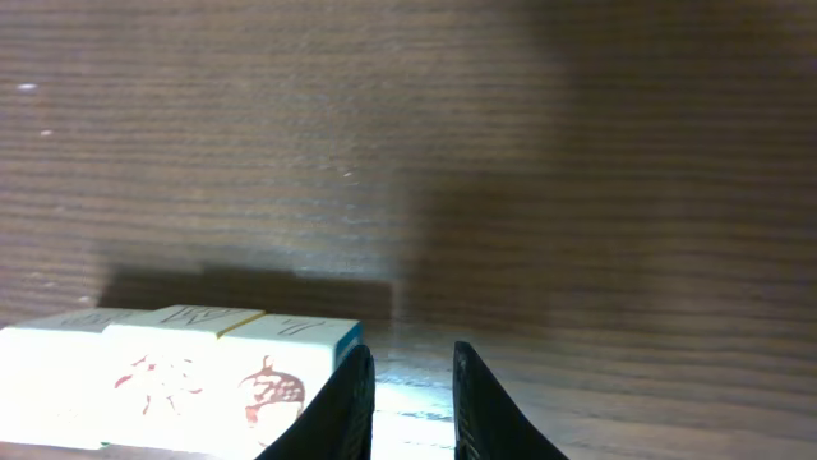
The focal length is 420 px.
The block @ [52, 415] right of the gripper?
no
